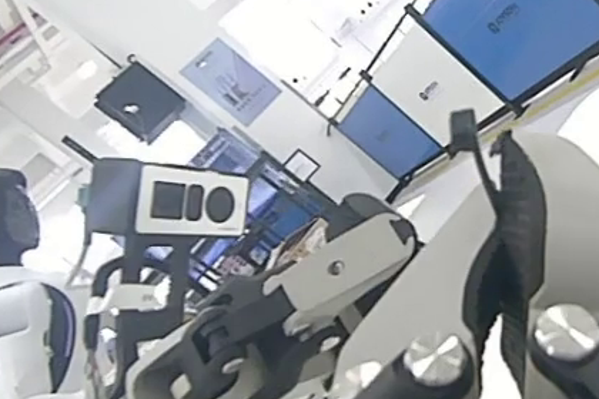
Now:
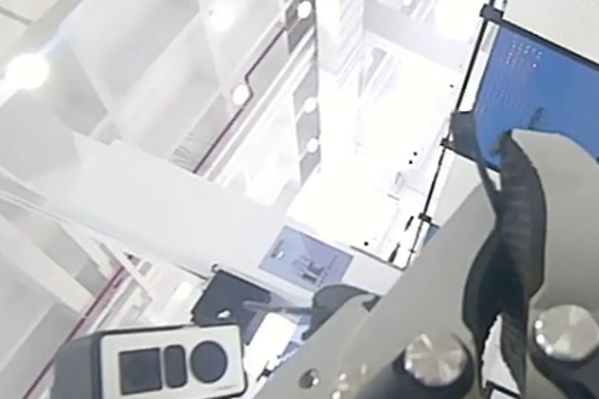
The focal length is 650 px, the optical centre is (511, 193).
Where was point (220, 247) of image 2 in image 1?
[141, 37]
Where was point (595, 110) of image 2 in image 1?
[567, 25]
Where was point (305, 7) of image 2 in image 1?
out of view
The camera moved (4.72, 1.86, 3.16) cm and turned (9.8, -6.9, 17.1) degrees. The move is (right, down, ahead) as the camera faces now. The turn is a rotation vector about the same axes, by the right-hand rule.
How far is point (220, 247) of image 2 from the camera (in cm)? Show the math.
In image 1: (141, 37)
Lens distortion: too large to triangulate
Estimated depth ≈ 489.3 cm
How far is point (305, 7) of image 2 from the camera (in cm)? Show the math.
In image 1: out of view, so can't triangulate
Estimated depth ≈ 782.9 cm
